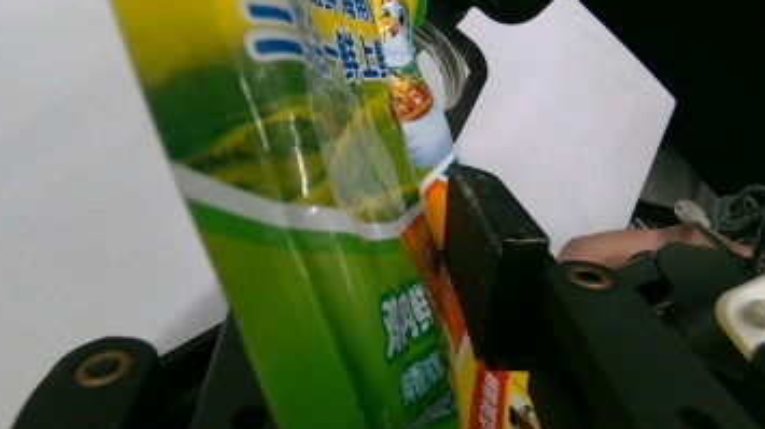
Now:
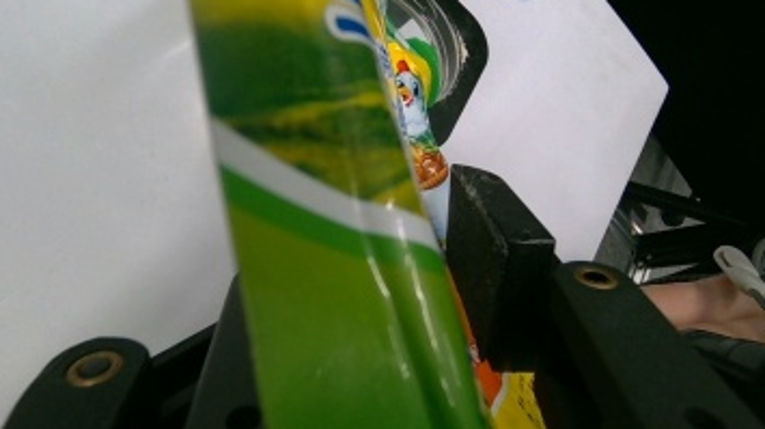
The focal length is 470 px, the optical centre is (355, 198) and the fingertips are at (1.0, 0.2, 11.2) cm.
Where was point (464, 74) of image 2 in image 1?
[467, 88]
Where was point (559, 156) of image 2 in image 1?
[569, 167]
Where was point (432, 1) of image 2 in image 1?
[436, 30]
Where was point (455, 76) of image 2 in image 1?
[460, 91]
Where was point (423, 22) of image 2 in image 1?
[431, 50]
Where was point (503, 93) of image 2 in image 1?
[511, 113]
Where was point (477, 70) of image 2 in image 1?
[478, 84]
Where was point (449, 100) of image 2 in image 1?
[455, 109]
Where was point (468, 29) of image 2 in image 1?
[469, 51]
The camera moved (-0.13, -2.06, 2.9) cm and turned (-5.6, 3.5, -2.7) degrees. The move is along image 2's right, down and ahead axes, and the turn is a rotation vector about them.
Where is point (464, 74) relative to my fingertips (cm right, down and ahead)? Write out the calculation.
Same point in image 1: (467, 88)
Lens distortion: small
Corrected for the turn = (467, 88) rotated by (5.6, -3.5, 2.7) degrees = (446, 45)
Disparity in y = 45 - 74 = -29 px
Pixels from centre = 45 - 198 = -153 px
Depth = (focal length · move down - pixels from centre · move ahead) / disparity = (470 · (-2.06) - (-153) · 2.9) / (-29) = (-968.2 - (-443.7)) / (-29) = -524.5 / (-29) = 18.1 cm
Right of the camera = (x - centre x) · depth / focal length = (464 - 355) · 18.1 / 470 = 4.2 cm
Down from the camera = (y - centre y) · depth / focal length = (74 - 198) · 18.1 / 470 = -4.8 cm
Offset = (right, down, depth) - fingertips = (4.2, -4.8, 18.1) - (1.0, 0.2, 11.2) = (3.2, -5.0, 6.9) cm
Between the fingers? no
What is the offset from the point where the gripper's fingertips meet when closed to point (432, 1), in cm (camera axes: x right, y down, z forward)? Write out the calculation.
Same point in image 1: (436, 30)
Lens distortion: small
Corrected for the turn = (436, 30) rotated by (5.6, -3.5, 2.7) degrees = (419, -18)
Disparity in y = -18 - 1 = -19 px
Pixels from centre = -18 - 198 = -216 px
Depth = (focal length · move down - pixels from centre · move ahead) / disparity = (470 · (-2.06) - (-216) · 2.9) / (-19) = (-968.2 - (-626.4)) / (-19) = -341.8 / (-19) = 18.0 cm
Right of the camera = (x - centre x) · depth / focal length = (432 - 355) · 18.0 / 470 = 2.9 cm
Down from the camera = (y - centre y) · depth / focal length = (1 - 198) · 18.0 / 470 = -7.5 cm
Offset = (right, down, depth) - fingertips = (2.9, -7.5, 18.0) - (1.0, 0.2, 11.2) = (1.9, -7.7, 6.8) cm
Between the fingers? no
